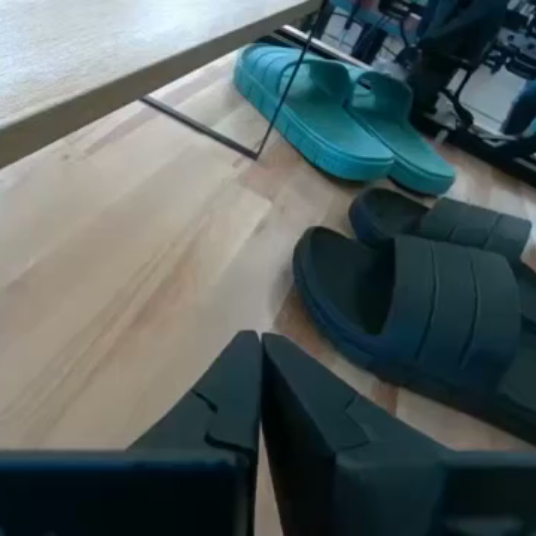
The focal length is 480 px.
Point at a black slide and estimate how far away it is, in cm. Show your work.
Position in the image: (417, 304)
Edge pixels: (454, 406), (511, 270)
Size in the image = √((511 − 454)² + (406 − 270)²) = 147 px
Actual size ≈ 9.0 cm
Distance = focal length × actual size ÷ size in the image = 480 × 9.0 ÷ 147 = 29.4 cm
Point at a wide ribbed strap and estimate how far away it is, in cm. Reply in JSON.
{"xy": [456, 222], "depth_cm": 37.9}
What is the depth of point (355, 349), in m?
0.28
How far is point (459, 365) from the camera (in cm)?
27.2
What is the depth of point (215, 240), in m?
0.33
